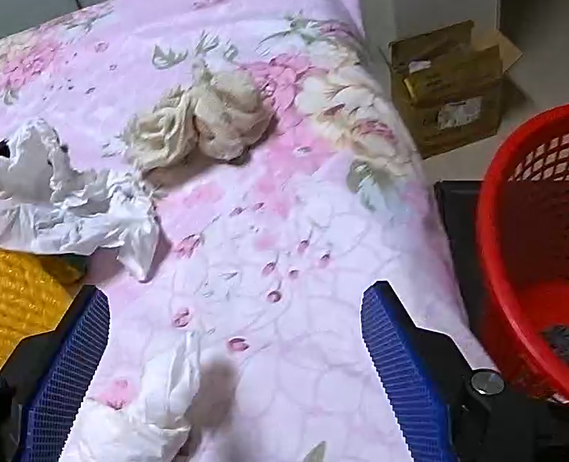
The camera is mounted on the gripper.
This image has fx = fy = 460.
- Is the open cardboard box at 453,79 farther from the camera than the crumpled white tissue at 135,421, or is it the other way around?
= open cardboard box
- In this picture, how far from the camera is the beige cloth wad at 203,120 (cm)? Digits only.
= 23.9
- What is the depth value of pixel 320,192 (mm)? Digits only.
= 226
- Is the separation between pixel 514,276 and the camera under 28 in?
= Yes
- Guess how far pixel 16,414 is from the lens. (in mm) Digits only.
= 69
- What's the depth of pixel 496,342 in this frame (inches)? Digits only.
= 8.4
